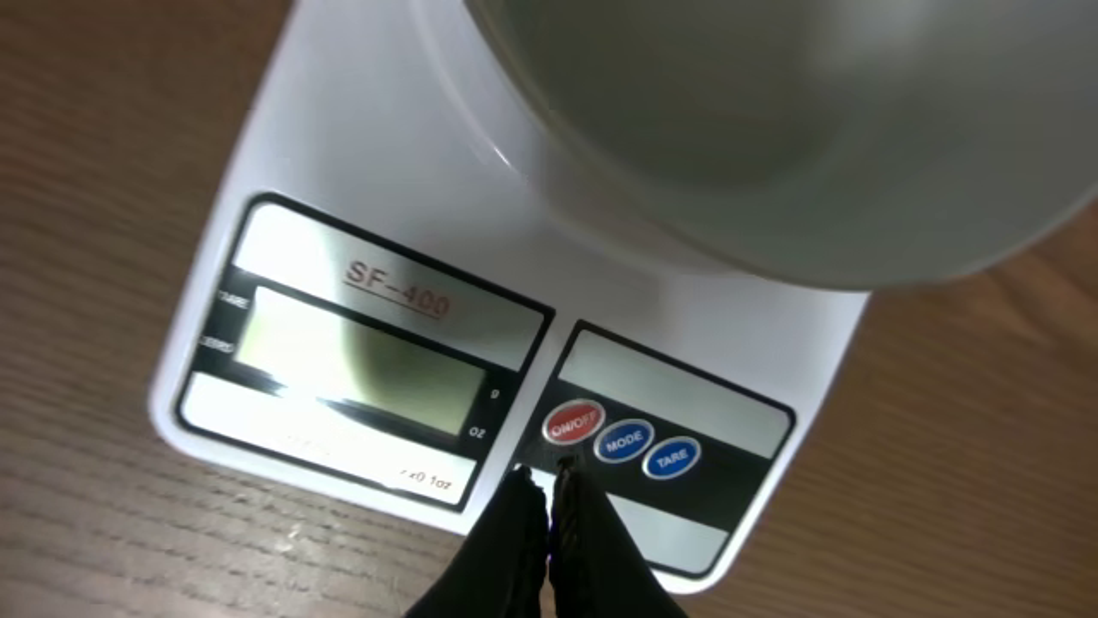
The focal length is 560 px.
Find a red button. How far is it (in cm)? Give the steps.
Pixel: (575, 423)
Opposite edges: (543, 436), (603, 406)
Apparent size = sqrt((603 - 543)^2 + (436 - 406)^2) = 67 px
True size ≈ 1.6 cm
Depth = focal length * true size / apparent size = 560 * 1.6 / 67 = 13.4 cm
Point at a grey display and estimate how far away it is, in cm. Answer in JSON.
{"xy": [359, 351], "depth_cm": 12.2}
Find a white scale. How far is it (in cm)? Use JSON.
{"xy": [721, 371], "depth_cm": 14.0}
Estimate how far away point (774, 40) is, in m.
0.115
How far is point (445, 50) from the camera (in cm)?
11.0
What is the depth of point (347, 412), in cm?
12.5
